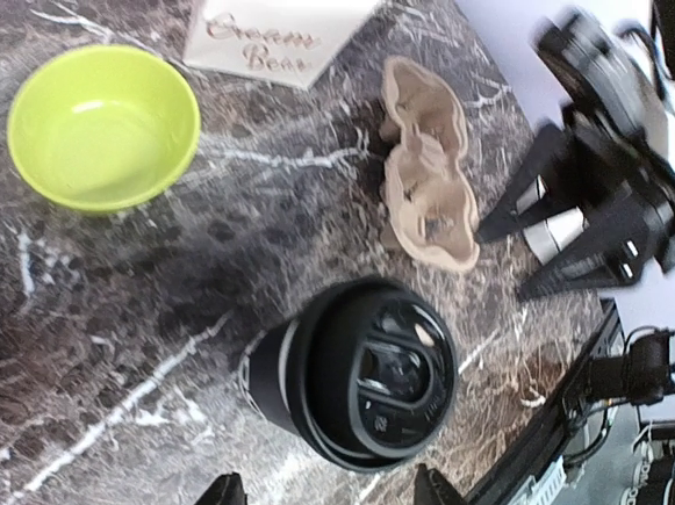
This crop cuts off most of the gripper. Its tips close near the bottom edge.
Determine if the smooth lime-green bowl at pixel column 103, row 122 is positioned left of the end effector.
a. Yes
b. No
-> a. Yes
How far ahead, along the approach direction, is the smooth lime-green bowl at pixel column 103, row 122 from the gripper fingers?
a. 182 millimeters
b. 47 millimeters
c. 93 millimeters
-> a. 182 millimeters
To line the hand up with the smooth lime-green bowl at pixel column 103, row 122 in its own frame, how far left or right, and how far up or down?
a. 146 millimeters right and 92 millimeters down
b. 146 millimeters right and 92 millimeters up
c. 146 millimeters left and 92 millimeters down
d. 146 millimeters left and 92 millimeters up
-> d. 146 millimeters left and 92 millimeters up
